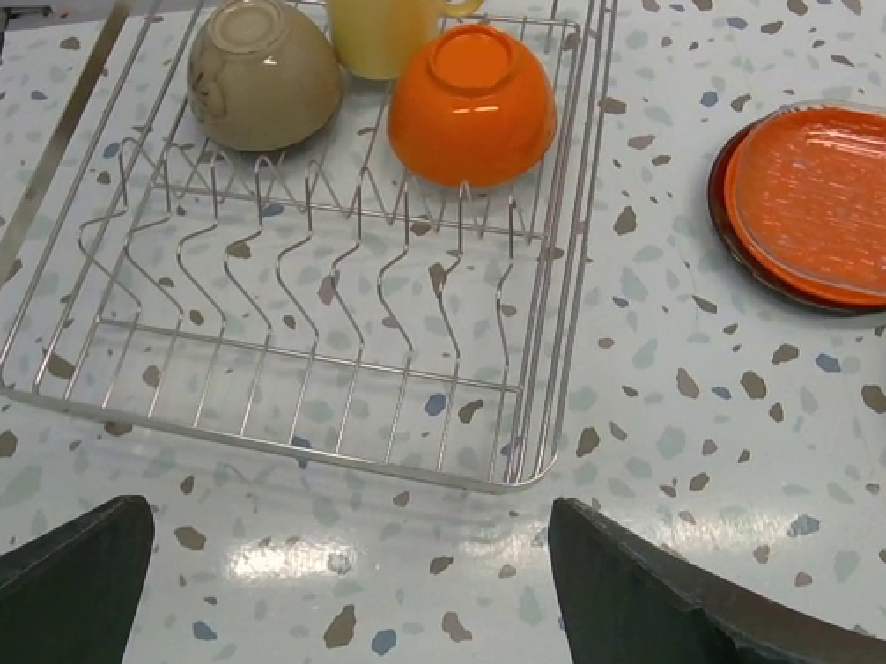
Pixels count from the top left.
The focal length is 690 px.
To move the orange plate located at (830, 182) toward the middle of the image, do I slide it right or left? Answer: Left
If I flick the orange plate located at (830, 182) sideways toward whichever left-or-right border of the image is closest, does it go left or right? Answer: Right
